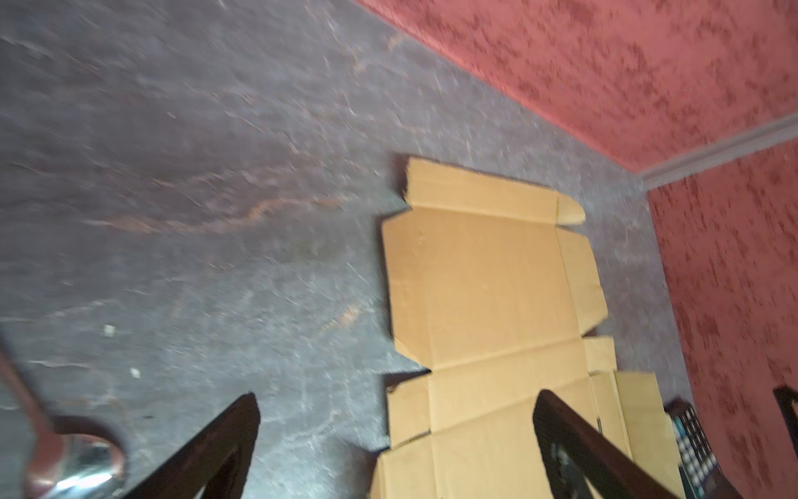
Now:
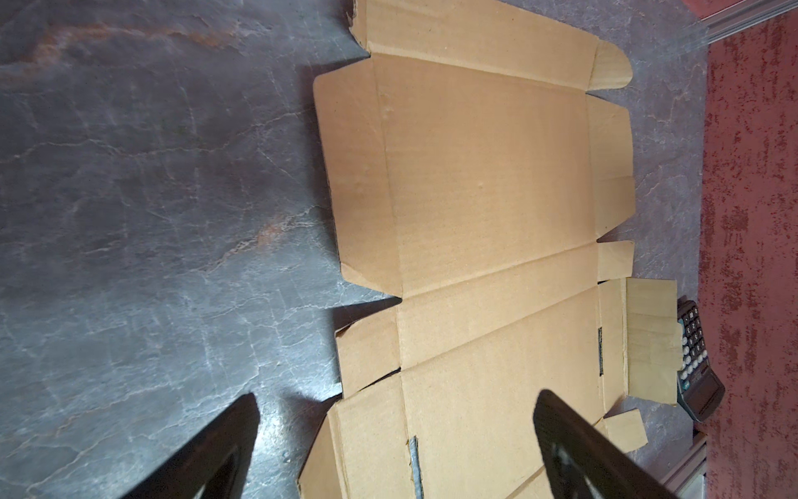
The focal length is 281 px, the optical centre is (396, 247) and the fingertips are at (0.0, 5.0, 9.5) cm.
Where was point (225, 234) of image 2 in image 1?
[324, 314]
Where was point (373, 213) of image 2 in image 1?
[413, 305]
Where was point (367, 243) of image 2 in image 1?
[409, 325]
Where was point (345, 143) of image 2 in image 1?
[397, 259]
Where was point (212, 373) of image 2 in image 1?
[304, 414]
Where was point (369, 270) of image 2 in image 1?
[410, 344]
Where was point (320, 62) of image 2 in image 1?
[383, 212]
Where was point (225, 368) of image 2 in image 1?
[312, 411]
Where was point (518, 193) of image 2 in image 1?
[513, 295]
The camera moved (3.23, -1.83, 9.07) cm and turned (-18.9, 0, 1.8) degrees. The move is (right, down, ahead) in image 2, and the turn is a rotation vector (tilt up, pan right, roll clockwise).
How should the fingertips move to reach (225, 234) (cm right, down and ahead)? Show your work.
In image 1: (324, 314)
Lens distortion: small
Corrected for the turn = (324, 314) rotated by (18.9, 0, -1.8) degrees = (326, 222)
Shift in x = 326 - 225 = 101 px
Pixels from centre = 326 - 396 = -70 px
Depth = (focal length × move right - pixels from centre × move ahead) / shift = (281 × 3.23 - (-70) × 9.07) / 101 = (907.63 - (-634.9)) / 101 = 1542.53 / 101 = 15.3 cm
Right of the camera = (x - centre x) × depth / focal length = (225 - 396) × 15.3 / 281 = -9.3 cm
Down from the camera = (y - centre y) × depth / focal length = (234 - 247) × 15.3 / 281 = -0.7 cm
From the fingertips = (right, down, depth) - fingertips = (-9.3, -0.7, 15.3) - (0.0, 5.0, 9.5) = (-9.3, -5.7, 5.8) cm
Between the fingers? no
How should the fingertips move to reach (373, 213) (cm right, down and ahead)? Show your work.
In image 1: (413, 305)
Lens distortion: small
Corrected for the turn = (413, 305) rotated by (18.9, 0, -1.8) degrees = (413, 211)
Shift in x = 413 - 373 = 40 px
Pixels from centre = 413 - 396 = 17 px
Depth = (focal length × move right - pixels from centre × move ahead) / shift = (281 × 3.23 - 17 × 9.07) / 40 = (907.63 - 154.19) / 40 = 753.44 / 40 = 18.8 cm
Right of the camera ≈ -1.5 cm
Down from the camera ≈ -2.1 cm
From the fingertips = (right, down, depth) - fingertips = (-1.5, -2.1, 18.8) - (0.0, 5.0, 9.5) = (-1.5, -7.1, 9.3) cm
Between the fingers? no
